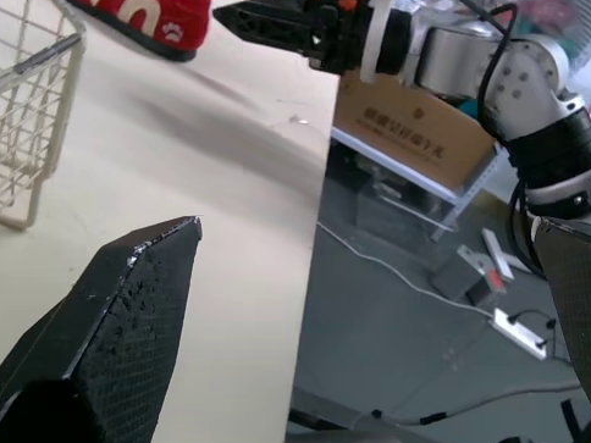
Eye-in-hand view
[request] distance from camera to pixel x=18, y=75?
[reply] 145 mm
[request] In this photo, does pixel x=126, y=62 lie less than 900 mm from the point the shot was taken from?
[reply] Yes
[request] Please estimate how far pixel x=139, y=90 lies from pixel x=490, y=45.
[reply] 253 mm
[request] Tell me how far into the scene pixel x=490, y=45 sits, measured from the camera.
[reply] 321 mm
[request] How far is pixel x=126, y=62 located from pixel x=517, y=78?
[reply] 290 mm
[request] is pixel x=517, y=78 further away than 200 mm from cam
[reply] Yes
